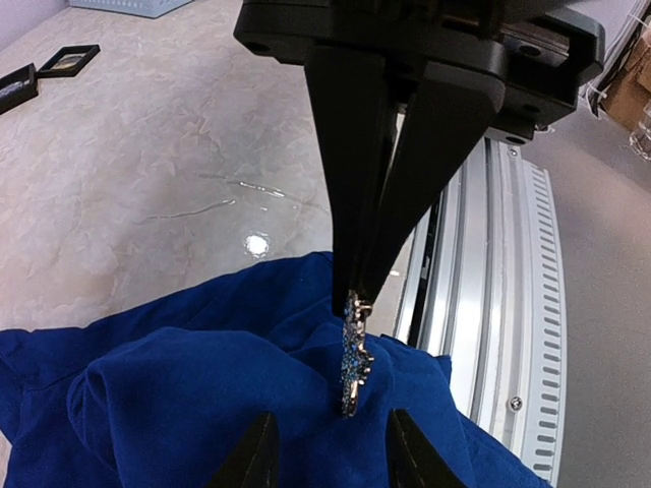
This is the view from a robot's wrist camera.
Need depth of the small jewelled brooch at (353, 356) from the camera. [inches] Roughly is fine. Around 4 inches
Estimate how far the small jewelled brooch at (353, 356) lies from pixel (264, 17) in the physical scene. [inches] Roughly is fine. Around 4 inches
Tell me if the metal rail at (509, 306) is farther away than pixel (264, 17). Yes
Give me the direct distance from the metal rail at (509, 306) to pixel (521, 162). [inches] Roughly is fine. Around 8 inches
Tell me the distance from the viewpoint to pixel (568, 419). [inches] Roughly is fine. Around 8 inches
For pixel (283, 432) and pixel (274, 280), whose distance to the camera is larger? Pixel (274, 280)
